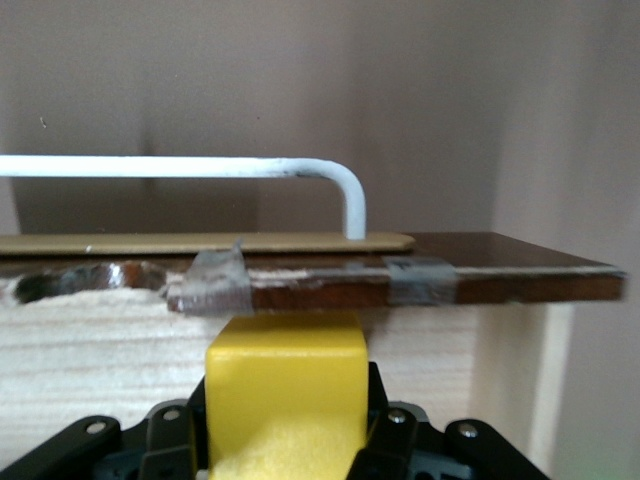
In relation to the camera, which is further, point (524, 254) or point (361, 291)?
point (524, 254)

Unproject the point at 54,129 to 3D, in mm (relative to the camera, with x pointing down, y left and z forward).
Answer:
(-80, 192, 274)

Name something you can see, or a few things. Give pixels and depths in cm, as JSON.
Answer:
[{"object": "yellow block", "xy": [285, 395], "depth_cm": 12.4}]

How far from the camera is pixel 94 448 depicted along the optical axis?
0.10 meters

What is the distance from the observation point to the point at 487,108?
0.29 meters

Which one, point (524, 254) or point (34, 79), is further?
point (34, 79)

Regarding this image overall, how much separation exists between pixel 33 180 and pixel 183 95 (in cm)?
12.7

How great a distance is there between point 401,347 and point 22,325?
0.19m

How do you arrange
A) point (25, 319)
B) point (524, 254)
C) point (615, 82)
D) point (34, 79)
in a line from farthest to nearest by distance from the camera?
point (615, 82)
point (34, 79)
point (25, 319)
point (524, 254)

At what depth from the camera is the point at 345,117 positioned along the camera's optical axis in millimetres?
288

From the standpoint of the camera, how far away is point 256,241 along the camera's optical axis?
0.14 metres

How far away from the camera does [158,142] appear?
28.2 centimetres

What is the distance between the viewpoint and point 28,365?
19.0 cm

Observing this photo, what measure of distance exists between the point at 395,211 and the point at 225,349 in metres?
0.21

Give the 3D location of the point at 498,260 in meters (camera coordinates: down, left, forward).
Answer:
(0.006, -0.060, 0.131)

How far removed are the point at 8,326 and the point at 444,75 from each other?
309 mm

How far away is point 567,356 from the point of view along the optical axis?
1.151ft

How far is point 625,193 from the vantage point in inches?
12.51
